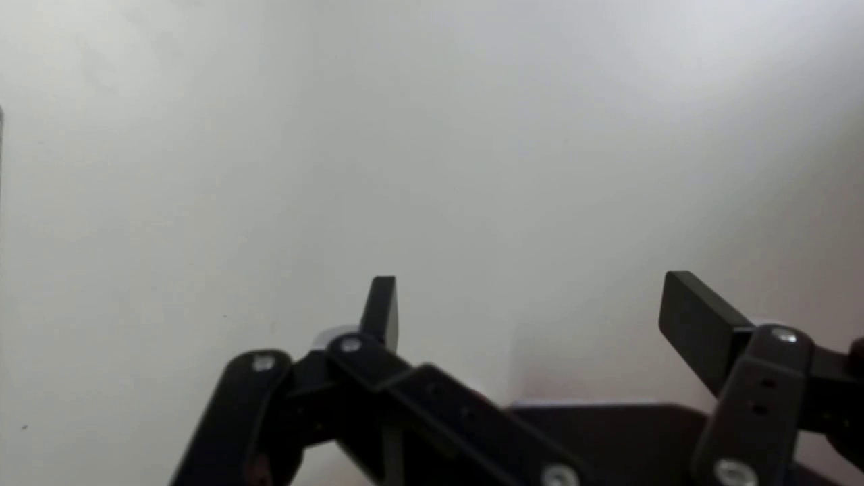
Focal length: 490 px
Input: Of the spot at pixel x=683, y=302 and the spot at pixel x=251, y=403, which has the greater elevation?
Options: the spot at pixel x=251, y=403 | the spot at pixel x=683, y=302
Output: the spot at pixel x=251, y=403
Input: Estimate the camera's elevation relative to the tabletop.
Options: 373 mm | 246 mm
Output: 246 mm
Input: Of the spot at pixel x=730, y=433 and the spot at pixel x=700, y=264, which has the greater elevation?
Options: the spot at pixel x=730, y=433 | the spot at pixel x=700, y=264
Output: the spot at pixel x=730, y=433
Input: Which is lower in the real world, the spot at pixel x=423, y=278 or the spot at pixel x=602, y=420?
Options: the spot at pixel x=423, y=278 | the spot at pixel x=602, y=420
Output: the spot at pixel x=423, y=278
